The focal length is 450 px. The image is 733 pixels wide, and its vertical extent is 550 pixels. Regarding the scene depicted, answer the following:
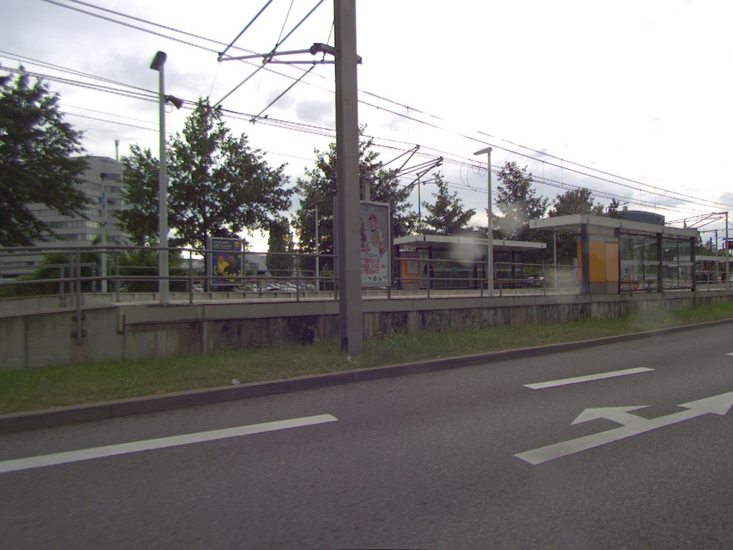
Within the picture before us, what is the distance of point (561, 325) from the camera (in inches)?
456

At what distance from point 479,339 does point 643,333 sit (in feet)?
17.7

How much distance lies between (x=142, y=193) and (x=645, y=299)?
30.3 m

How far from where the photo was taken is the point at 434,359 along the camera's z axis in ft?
24.5

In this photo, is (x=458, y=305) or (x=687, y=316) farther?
(x=687, y=316)

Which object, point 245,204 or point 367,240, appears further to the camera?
point 245,204

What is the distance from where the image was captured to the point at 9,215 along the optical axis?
82.9 feet

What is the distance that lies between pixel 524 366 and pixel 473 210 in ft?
123

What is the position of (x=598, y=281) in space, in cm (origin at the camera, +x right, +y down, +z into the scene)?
(823, 22, 1567)

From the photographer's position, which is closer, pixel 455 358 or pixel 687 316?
pixel 455 358

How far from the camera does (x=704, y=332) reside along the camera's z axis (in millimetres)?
11944

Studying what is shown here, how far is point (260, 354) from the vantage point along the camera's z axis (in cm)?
704

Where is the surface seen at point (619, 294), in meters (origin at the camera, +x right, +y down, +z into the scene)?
(9.53, 0.69, 16.61)

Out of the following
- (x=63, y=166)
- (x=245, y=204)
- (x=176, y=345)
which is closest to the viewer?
(x=176, y=345)

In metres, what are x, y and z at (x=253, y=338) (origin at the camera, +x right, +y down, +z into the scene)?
(-2.08, 1.12, 8.39)

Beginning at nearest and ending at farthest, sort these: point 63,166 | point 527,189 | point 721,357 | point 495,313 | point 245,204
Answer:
1. point 721,357
2. point 495,313
3. point 63,166
4. point 245,204
5. point 527,189

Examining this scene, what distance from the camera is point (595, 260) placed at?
1557 centimetres

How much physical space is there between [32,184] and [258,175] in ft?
45.0

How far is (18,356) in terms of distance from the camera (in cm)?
630

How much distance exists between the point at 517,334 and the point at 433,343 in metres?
2.58

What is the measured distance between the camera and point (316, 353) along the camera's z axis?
23.8 feet

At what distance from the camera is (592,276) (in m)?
15.4

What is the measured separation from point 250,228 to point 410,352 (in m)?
27.9
